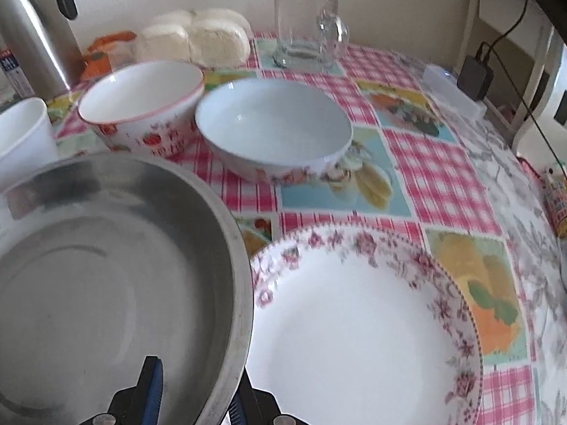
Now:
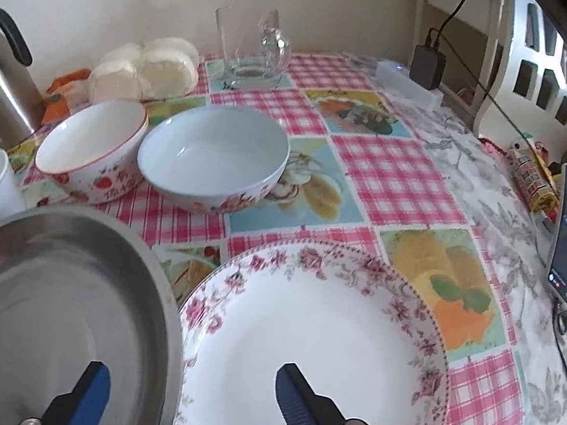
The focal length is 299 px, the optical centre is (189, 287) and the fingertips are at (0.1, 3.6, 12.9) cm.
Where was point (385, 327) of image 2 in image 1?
[427, 323]
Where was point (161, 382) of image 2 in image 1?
[217, 353]
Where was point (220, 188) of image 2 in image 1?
[284, 158]
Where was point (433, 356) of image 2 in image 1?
[470, 357]
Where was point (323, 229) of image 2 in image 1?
[373, 217]
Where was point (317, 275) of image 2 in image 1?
[369, 261]
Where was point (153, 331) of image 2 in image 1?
[212, 296]
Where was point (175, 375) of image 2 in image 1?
[238, 347]
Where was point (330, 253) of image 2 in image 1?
[385, 241]
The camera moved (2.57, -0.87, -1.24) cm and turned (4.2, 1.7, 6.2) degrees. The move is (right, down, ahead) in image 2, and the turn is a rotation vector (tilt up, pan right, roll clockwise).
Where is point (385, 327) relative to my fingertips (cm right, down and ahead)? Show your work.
Same point in image 1: (427, 323)
Lens distortion: too large to triangulate
Depth by eye ≈ 16.5 cm
Right of the camera ≈ 12.8 cm
Down from the camera ≈ 2.7 cm
From the fingertips = (right, down, depth) - fingertips = (12.8, 2.7, 16.5) - (0.1, 3.6, 12.9) = (12.7, -0.9, 3.6) cm
Would closing now pinch that exact spot? no
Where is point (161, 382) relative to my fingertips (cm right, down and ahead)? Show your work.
Same point in image 1: (217, 353)
Lens distortion: small
Without the rotation = (217, 353) rotated by (-4.2, -1.7, -6.2) degrees = (217, 373)
Disparity in x = 217 - 161 = 56 px
Pixels from centre = 217 - 189 = 28 px
Depth = (focal length · move right - pixels from centre · move ahead) / disparity = (299 · 2.57 - 28 · (-1.24)) / 56 = (768.43 - (-34.72)) / 56 = 803.15 / 56 = 14.3 cm
Right of the camera ≈ -1.4 cm
Down from the camera ≈ 4.7 cm
From the fingertips = (right, down, depth) - fingertips = (-1.4, 4.7, 14.3) - (0.1, 3.6, 12.9) = (-1.5, 1.1, 1.4) cm
Would closing now pinch that exact spot? maybe
